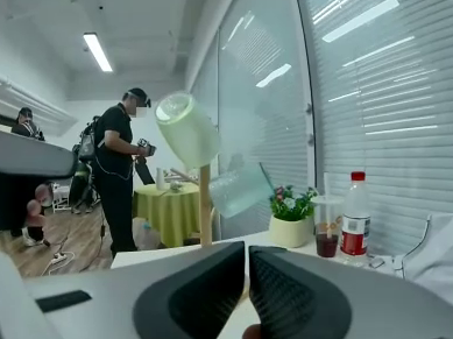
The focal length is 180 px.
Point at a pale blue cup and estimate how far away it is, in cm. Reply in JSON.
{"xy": [242, 191], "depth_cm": 29.0}
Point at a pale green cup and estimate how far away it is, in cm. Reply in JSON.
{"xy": [188, 131], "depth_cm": 21.1}
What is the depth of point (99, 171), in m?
1.139
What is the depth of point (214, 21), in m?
1.646
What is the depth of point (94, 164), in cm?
113.8
